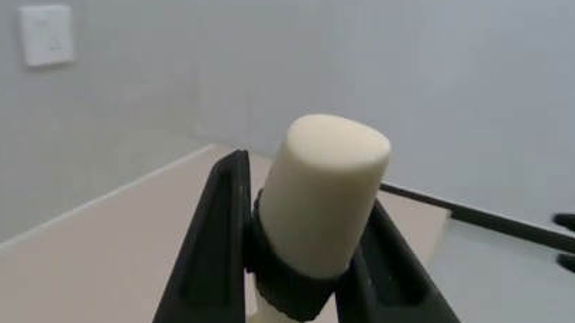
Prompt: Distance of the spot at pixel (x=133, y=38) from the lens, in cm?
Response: Roughly 87.9 centimeters from the viewpoint.

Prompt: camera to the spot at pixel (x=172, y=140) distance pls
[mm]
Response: I'd estimate 1075 millimeters.

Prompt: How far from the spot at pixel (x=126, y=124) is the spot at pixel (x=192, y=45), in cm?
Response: About 25.7 centimeters apart.

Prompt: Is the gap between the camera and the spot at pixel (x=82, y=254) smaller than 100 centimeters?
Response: yes

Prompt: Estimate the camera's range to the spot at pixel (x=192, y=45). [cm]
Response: 104.9 centimeters, roughly.

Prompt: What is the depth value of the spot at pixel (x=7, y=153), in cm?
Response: The camera is 67.9 centimeters from the spot at pixel (x=7, y=153).

